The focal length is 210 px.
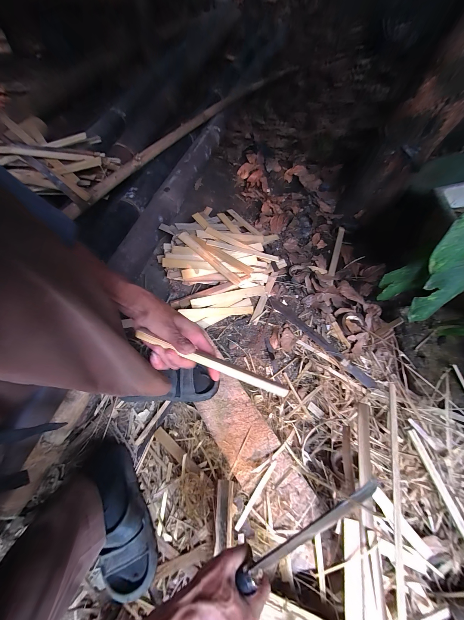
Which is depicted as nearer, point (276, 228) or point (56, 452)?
point (56, 452)

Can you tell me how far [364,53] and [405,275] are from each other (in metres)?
2.223

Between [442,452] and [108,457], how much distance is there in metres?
0.777

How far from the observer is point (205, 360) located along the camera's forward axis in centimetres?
30.4

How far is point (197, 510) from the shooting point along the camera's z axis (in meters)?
0.419

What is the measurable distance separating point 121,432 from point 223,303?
1.379ft

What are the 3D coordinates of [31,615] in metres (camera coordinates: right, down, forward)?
(-0.250, 0.380, 0.264)

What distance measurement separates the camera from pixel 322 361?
0.621 meters

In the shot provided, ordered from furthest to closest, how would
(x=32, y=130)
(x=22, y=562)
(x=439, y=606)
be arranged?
(x=32, y=130)
(x=439, y=606)
(x=22, y=562)

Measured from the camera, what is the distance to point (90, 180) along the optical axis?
2.183 ft

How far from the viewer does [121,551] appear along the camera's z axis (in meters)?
0.392

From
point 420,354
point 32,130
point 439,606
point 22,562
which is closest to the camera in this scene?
point 22,562

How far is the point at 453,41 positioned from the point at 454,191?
35.2 centimetres

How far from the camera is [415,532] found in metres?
0.447

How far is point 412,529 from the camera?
44.7 centimetres

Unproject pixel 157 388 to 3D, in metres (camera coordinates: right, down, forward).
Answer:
(-0.128, 0.134, 0.363)

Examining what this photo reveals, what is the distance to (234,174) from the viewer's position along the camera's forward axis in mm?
1046

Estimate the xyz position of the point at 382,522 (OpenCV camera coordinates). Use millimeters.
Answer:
(318, 446, 451)

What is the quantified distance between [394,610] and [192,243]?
35.55 inches

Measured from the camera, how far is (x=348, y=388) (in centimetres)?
58.6

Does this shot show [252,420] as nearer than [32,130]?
Yes

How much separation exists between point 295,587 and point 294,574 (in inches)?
0.59
